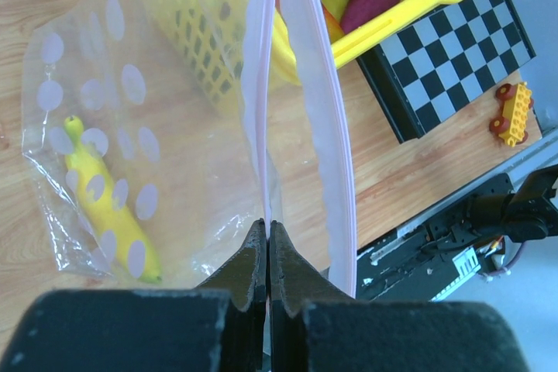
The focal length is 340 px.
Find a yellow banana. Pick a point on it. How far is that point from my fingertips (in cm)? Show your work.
Where the fingertips would meet: at (268, 228), depth ≈ 14.9 cm
Yellow banana: at (109, 218), depth ≈ 34.1 cm
Forward = object depth - fingertip depth = 34.1 - 14.9 = 19.2 cm
Right of the fingertips ≈ -16.5 cm
Down from the fingertips ≈ 1.3 cm
Straight-line distance = sqrt(forward^2 + right^2 + down^2) = sqrt(19.2^2 + (-16.5)^2 + 1.3^2) = 25.3 cm
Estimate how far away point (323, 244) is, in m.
0.435
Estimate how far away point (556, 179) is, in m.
0.406
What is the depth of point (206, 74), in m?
0.365
